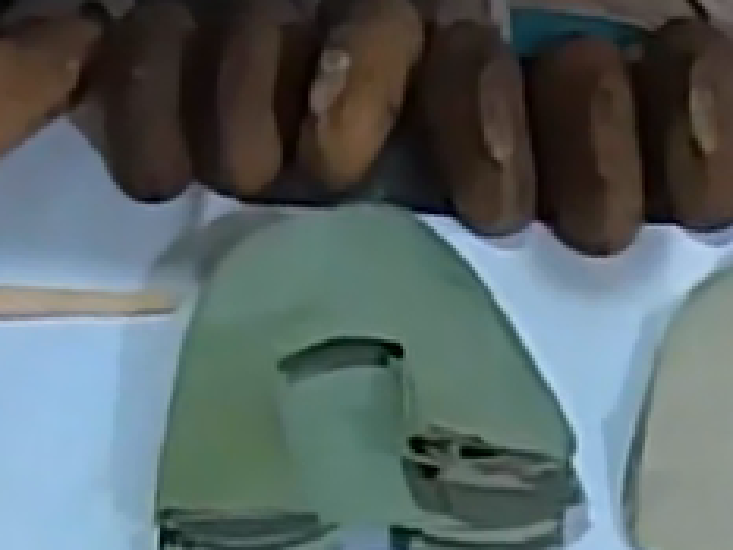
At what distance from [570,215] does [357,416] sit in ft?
0.52

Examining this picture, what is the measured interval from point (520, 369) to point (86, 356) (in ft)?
0.67

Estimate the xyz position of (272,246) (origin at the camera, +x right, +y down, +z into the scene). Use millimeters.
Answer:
(-43, -13, 819)

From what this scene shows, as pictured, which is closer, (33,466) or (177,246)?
(33,466)

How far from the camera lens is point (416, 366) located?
0.77 metres

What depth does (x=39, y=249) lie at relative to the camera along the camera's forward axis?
876mm

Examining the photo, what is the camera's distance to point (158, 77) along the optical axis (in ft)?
2.91

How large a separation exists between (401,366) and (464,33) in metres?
0.22

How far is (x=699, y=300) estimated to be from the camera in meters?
0.83

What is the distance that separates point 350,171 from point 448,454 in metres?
0.20

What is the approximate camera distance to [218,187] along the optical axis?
886mm

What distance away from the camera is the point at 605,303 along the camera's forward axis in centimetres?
83.0

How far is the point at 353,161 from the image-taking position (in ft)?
2.90

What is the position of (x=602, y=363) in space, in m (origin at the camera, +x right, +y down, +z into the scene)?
(0.104, 0.039, 0.801)

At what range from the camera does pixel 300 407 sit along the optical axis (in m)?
0.77

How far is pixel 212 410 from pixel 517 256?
17.7 centimetres

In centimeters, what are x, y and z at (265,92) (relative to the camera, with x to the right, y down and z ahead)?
(-5.0, -9.0, 88.5)

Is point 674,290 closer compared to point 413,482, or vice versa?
point 413,482

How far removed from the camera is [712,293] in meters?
0.83

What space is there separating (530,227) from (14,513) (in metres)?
0.28
